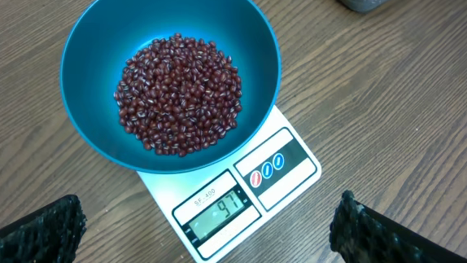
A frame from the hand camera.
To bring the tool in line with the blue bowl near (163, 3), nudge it left.
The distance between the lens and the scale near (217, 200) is 25.3 centimetres.
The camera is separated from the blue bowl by 24.7 centimetres.
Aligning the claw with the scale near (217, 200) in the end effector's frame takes 0.6 centimetres right and 11.1 centimetres down.
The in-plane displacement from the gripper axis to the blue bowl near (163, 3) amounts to 4.5 centimetres left and 5.9 centimetres up.
